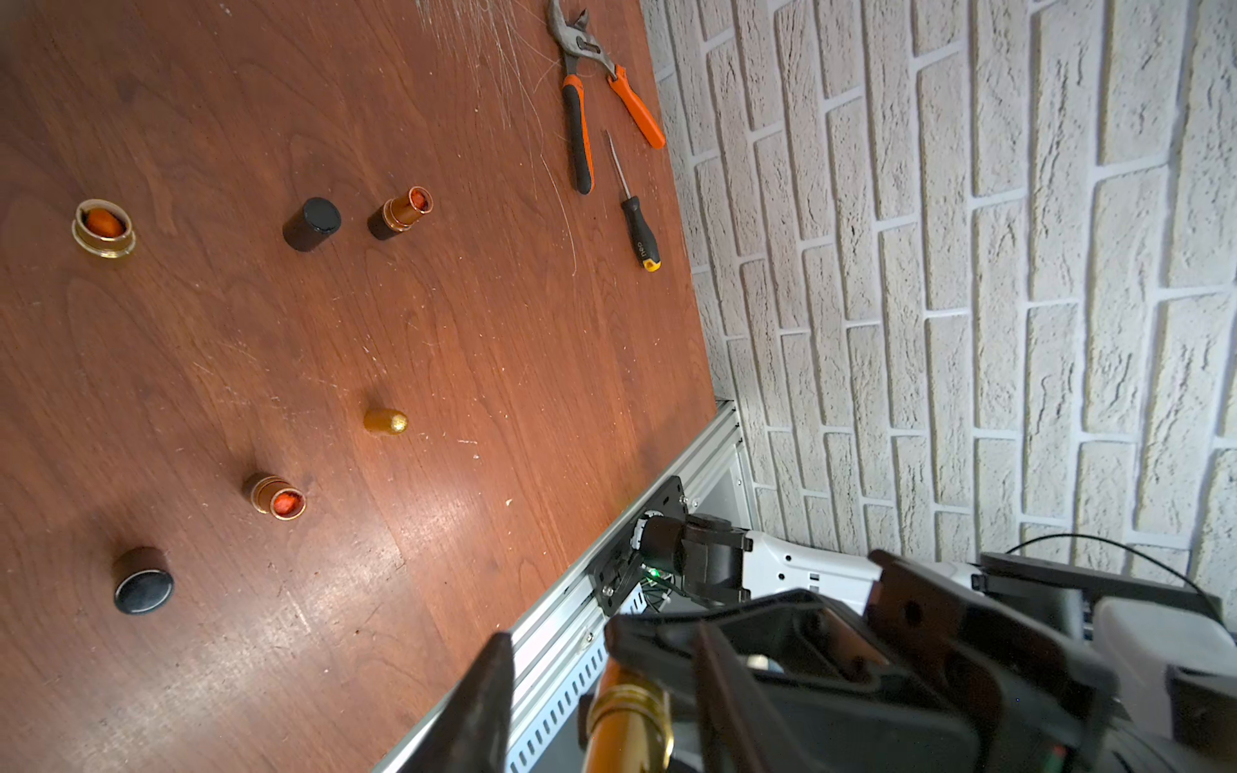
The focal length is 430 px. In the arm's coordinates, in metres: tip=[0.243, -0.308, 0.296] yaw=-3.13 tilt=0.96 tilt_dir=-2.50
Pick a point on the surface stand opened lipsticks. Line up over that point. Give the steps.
Surface stand opened lipsticks: pixel (274, 495)
Where the gripper would land: (300, 504)
Offset right in the image ≈ -0.011 m
Offset up in the image ≈ 0.005 m
Image right, in the arm's axes = (cos(yaw), sin(yaw)) = (cos(-3.13), sin(-3.13)) = (-1.000, -0.012)
Image up, in the arm's axes = (-sin(yaw), cos(yaw)) = (0.012, -1.000)
Move = offset right × image right + offset up × image up = -0.011 × (-1.000, -0.012) + 0.005 × (0.012, -1.000) = (0.011, -0.005) m
New position = tip + move = (0.243, -0.308) + (0.011, -0.005) = (0.254, -0.313) m
Distance to move = √(0.011² + (-0.005)²) = 0.012 m
Already lined up (within 0.02 m)? 0.012 < 0.02, so yes
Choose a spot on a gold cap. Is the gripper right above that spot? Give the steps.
Gold cap: pixel (386, 422)
Where the gripper would land: (300, 504)
Offset right in the image ≈ 0.057 m
Offset up in the image ≈ 0.042 m
Image right, in the arm's axes = (cos(yaw), sin(yaw)) = (cos(-3.13), sin(-3.13)) = (-1.000, -0.012)
Image up, in the arm's axes = (-sin(yaw), cos(yaw)) = (0.012, -1.000)
Move = offset right × image right + offset up × image up = 0.057 × (-1.000, -0.012) + 0.042 × (0.012, -1.000) = (-0.056, -0.043) m
New position = tip + move = (0.243, -0.308) + (-0.056, -0.043) = (0.187, -0.351) m
Distance to move = √((-0.056)² + (-0.043)²) = 0.071 m
Lined up (within 0.02 m)? 0.071 ≥ 0.02, so no
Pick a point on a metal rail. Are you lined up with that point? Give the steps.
Metal rail: pixel (555, 663)
Where the gripper would land: (300, 504)
Offset right in the image ≈ 0.243 m
Offset up in the image ≈ -0.198 m
Image right, in the arm's axes = (cos(yaw), sin(yaw)) = (cos(-3.13), sin(-3.13)) = (-1.000, -0.012)
Image up, in the arm's axes = (-sin(yaw), cos(yaw)) = (0.012, -1.000)
Move = offset right × image right + offset up × image up = 0.243 × (-1.000, -0.012) + (-0.198) × (0.012, -1.000) = (-0.245, 0.195) m
New position = tip + move = (0.243, -0.308) + (-0.245, 0.195) = (-0.002, -0.113) m
Distance to move = √((-0.245)² + 0.195²) = 0.313 m
Lined up (within 0.02 m)? 0.313 ≥ 0.02, so no
